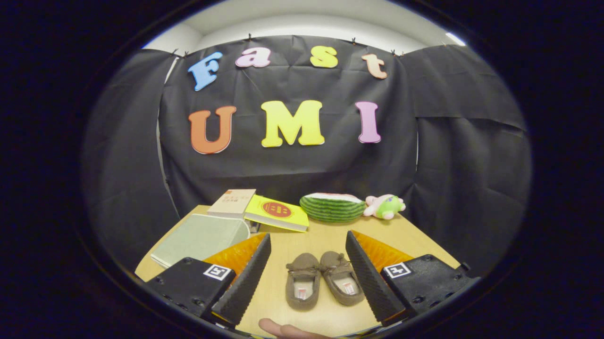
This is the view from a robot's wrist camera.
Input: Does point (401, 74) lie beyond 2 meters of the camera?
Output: no
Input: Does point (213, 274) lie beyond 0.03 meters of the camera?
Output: yes
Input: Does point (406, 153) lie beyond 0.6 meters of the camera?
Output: yes
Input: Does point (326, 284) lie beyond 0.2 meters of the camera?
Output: yes
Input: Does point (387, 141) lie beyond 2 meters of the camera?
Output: no
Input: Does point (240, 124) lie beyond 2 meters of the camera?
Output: no
